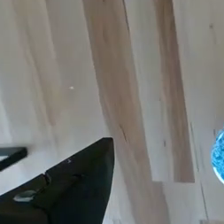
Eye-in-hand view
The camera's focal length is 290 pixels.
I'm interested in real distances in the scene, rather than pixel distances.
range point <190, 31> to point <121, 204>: 20.8 centimetres
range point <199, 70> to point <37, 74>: 19.0 centimetres
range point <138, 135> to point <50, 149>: 12.2 centimetres
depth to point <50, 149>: 36.8 centimetres
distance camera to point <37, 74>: 35.0 centimetres
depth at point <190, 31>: 25.3 centimetres
